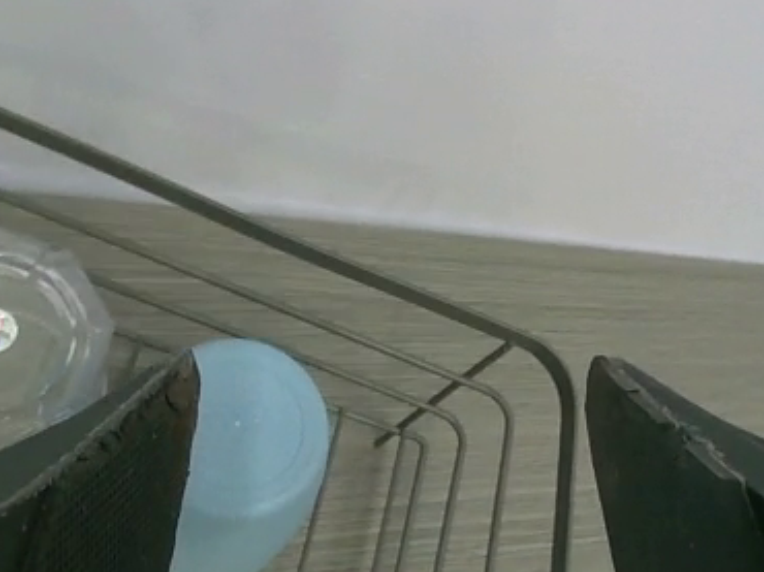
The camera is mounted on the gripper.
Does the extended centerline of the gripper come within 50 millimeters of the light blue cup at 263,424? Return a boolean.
false
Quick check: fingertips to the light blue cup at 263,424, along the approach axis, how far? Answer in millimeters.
32
